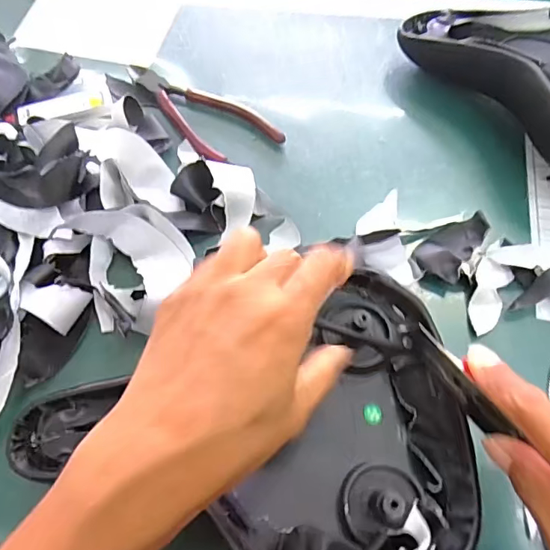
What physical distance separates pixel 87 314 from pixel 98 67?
0.26m

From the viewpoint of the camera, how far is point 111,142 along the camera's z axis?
386 mm

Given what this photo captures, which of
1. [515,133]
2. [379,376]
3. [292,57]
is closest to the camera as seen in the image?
[379,376]

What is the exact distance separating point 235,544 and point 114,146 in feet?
1.00

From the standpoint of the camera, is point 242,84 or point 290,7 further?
point 290,7

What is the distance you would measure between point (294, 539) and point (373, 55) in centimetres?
41.4

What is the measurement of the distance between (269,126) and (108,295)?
0.629ft

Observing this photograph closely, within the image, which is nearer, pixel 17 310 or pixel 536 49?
pixel 17 310

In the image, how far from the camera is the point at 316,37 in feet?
1.53

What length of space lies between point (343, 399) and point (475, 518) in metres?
0.08

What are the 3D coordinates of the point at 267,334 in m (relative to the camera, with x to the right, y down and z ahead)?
(-0.003, 0.023, 0.179)

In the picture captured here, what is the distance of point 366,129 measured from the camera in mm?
406

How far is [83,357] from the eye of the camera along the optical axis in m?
0.32

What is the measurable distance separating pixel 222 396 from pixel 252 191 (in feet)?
0.70

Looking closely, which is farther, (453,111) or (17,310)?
(453,111)

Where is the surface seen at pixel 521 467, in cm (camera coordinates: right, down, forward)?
(10.9, 8.5, 21.3)

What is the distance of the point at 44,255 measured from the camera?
33.1 centimetres

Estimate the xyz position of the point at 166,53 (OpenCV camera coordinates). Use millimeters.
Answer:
(-107, -217, 455)

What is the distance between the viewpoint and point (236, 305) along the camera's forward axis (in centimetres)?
18.5

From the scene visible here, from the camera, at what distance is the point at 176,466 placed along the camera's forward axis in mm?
159

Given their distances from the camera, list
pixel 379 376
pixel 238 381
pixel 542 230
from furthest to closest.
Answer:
pixel 542 230 > pixel 379 376 > pixel 238 381

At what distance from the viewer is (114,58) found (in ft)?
1.48

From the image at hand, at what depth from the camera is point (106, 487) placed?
0.16 metres
